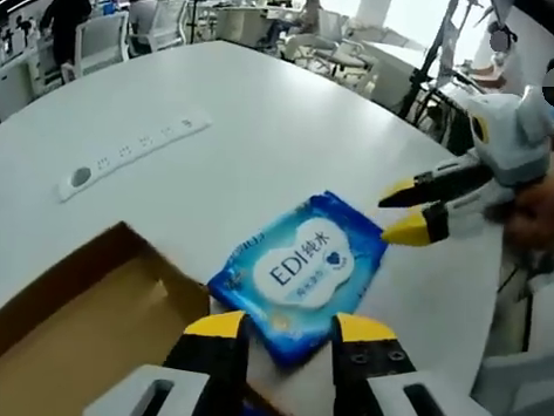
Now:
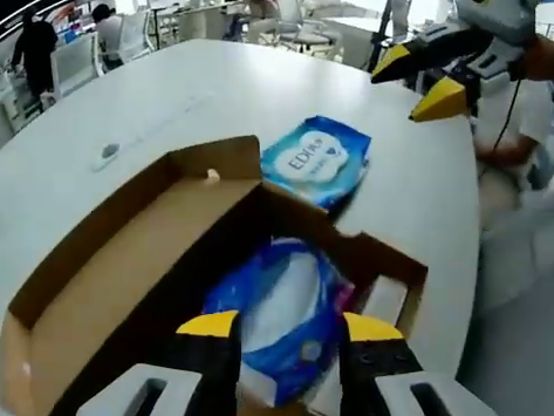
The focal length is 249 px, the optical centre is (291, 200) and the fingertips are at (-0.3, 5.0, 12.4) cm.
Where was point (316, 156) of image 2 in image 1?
[312, 265]
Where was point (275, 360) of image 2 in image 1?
out of view
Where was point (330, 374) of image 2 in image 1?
out of view
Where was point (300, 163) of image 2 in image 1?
[287, 274]
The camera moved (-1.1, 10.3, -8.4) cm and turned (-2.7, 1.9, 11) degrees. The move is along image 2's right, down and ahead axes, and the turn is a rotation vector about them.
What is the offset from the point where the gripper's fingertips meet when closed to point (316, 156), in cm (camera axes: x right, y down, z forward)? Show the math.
Same point in image 1: (312, 265)
Lens distortion: small
With the camera's turn undone = (312, 265) rotated by (2.7, -1.9, -11) degrees = (314, 248)
Parallax in y = 248 - 156 = 92 px
Pixels from centre = 248 - 200 = 48 px
Depth = (focal length · move down - pixels from centre · move ahead) / parallax = (249 · 10.3 - 48 · (-8.4)) / 92 = (2564.7 - (-403.2)) / 92 = 2967.9 / 92 = 32.3 cm
Right of the camera = (x - centre x) · depth / focal length = (316 - 291) · 32.3 / 249 = 3.2 cm
Down from the camera = (y - centre y) · depth / focal length = (156 - 200) · 32.3 / 249 = -5.7 cm
From the fingertips = (right, down, depth) - fingertips = (3.2, -5.7, 32.3) - (-0.3, 5.0, 12.4) = (3.5, -10.7, 19.9) cm
Is that point where the fingertips would close? no
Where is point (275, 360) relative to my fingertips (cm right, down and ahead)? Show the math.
Same point in image 1: out of view, so can't triangulate
Depth by eye ≈ 14.8 cm
Right of the camera ≈ -1.1 cm
Down from the camera ≈ 11.2 cm
From the fingertips = (right, down, depth) - fingertips = (-1.1, 11.2, 14.8) - (-0.3, 5.0, 12.4) = (-0.8, 6.2, 2.4) cm
Is that point where the fingertips would close? no
